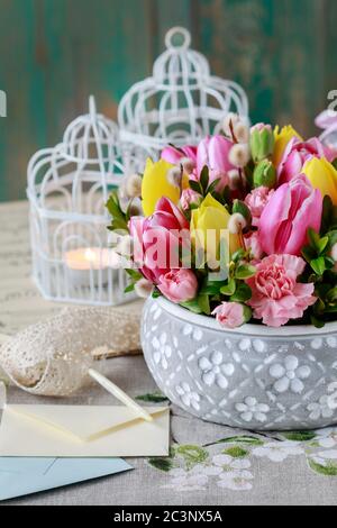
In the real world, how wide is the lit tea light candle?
approximately 4.5 centimeters
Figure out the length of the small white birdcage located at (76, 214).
approximately 17.8 centimeters
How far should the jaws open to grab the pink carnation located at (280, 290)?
approximately 4.2 centimeters
